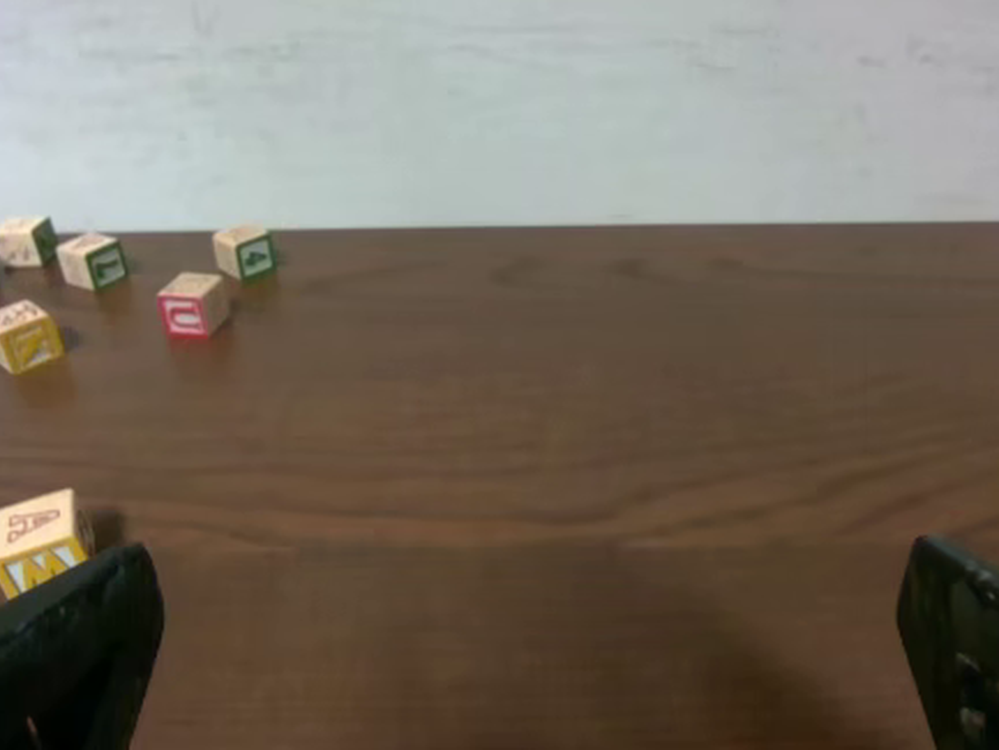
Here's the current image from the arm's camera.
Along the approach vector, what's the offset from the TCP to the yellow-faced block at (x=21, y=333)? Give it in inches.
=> 12.4 inches.
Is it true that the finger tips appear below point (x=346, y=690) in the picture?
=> No.
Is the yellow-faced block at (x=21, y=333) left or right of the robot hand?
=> Left.
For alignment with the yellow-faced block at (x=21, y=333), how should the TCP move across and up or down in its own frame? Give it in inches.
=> Left: 11.3 inches, then down: 4.3 inches.
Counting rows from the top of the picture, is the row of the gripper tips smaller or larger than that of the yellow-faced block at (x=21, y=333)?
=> Larger.
